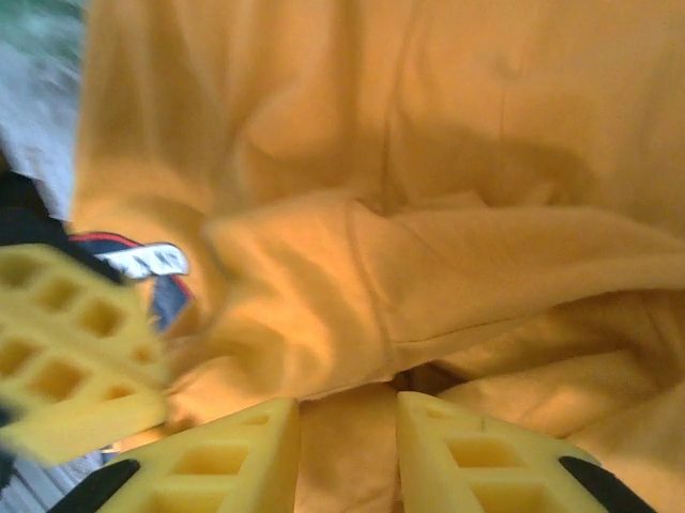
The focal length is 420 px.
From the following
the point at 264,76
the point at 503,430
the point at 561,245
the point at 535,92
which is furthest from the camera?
the point at 264,76

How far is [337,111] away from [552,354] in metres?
0.125

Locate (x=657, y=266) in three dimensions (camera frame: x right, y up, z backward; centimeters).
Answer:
(8.7, -0.3, -11.4)

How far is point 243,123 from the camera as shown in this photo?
0.659 ft

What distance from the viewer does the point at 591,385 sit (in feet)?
0.407

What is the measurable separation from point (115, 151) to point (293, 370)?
209 millimetres

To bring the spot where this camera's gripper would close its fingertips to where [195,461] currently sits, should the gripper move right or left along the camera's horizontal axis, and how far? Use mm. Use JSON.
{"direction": "left", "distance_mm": 26}

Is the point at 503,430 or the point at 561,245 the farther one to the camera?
the point at 561,245

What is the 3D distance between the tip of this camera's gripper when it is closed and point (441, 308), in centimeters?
4.5

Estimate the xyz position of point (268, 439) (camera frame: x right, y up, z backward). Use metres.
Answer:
(-0.013, -0.031, -0.070)

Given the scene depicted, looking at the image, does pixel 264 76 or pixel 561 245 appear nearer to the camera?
pixel 561 245

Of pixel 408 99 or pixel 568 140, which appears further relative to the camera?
pixel 408 99

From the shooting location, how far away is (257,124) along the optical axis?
0.616ft

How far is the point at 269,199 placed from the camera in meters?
0.179

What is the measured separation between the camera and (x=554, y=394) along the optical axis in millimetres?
125

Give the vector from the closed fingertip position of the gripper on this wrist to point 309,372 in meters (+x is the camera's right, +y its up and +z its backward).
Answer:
(-0.011, 0.003, -0.024)

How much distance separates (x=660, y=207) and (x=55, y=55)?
38.0 centimetres

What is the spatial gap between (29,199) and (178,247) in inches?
3.18

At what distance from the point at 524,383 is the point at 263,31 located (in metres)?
0.187

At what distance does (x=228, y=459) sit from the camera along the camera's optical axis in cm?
7.3

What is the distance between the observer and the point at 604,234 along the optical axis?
11.9 centimetres

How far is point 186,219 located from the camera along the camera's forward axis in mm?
227

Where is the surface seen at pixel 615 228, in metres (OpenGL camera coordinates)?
(0.078, 0.008, -0.118)

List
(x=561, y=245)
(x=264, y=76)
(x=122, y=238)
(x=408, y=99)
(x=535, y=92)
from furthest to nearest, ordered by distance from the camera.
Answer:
1. (x=122, y=238)
2. (x=264, y=76)
3. (x=408, y=99)
4. (x=535, y=92)
5. (x=561, y=245)

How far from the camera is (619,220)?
0.389 feet

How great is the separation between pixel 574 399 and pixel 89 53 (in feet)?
1.015

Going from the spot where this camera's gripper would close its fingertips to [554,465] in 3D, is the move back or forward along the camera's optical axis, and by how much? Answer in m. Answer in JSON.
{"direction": "back", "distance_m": 0.032}
